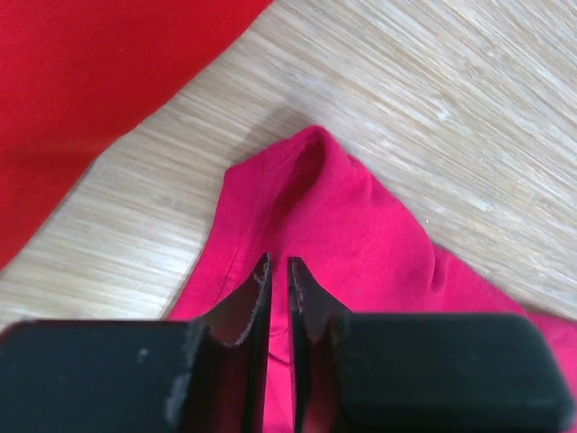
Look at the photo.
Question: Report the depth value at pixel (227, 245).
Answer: Around 16.5 centimeters

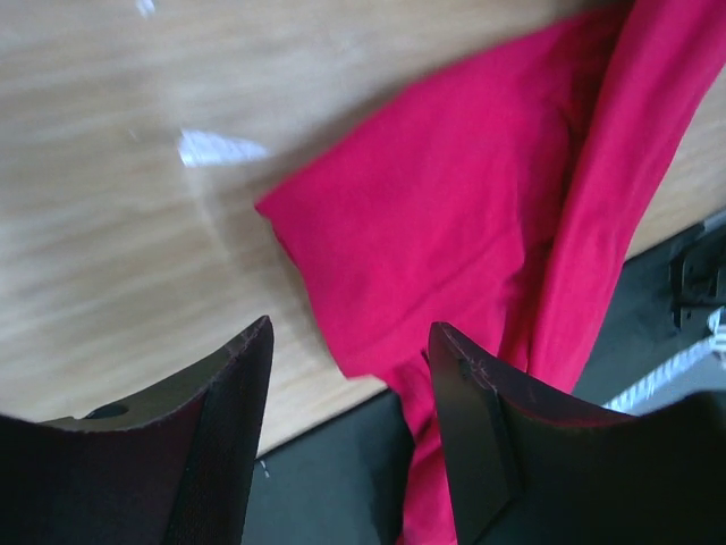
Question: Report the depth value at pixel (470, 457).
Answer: Around 9.8 centimeters

